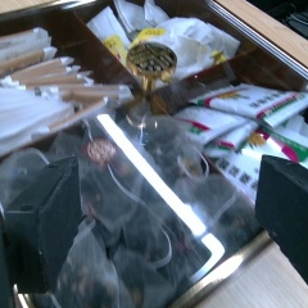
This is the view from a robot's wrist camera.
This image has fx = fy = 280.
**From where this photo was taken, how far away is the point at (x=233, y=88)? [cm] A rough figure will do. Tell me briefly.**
Along the camera's viewing axis, the point at (x=233, y=88) is 27 cm out.

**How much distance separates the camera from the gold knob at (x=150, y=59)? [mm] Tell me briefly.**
The gold knob at (x=150, y=59) is at a depth of 178 mm.

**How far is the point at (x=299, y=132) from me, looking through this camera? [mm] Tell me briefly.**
The point at (x=299, y=132) has a depth from the camera of 212 mm.

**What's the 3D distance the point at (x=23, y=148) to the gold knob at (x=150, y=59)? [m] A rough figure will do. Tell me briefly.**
The point at (x=23, y=148) and the gold knob at (x=150, y=59) are 0.10 m apart.

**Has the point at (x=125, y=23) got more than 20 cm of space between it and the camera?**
Yes.

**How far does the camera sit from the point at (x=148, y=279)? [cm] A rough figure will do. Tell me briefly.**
The distance from the camera to the point at (x=148, y=279) is 13 cm.

